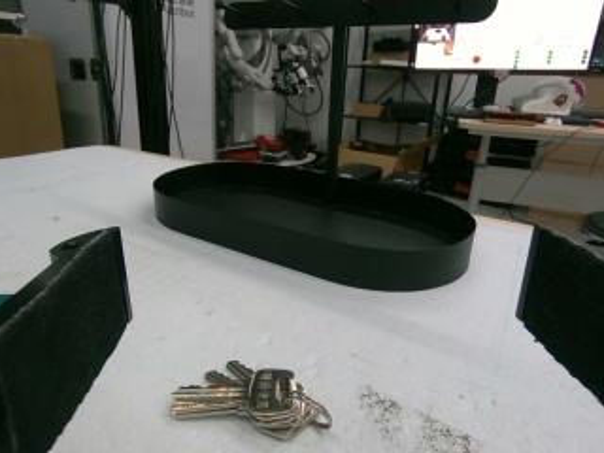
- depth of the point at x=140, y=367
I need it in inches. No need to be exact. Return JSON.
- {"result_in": 8}
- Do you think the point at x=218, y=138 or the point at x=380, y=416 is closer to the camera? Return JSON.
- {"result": "point at x=380, y=416"}
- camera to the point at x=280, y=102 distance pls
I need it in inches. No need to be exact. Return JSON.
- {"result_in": 132}
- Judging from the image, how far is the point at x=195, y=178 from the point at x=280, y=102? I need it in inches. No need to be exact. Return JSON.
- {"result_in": 121}
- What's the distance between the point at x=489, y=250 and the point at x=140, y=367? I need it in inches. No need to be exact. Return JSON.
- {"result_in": 11}
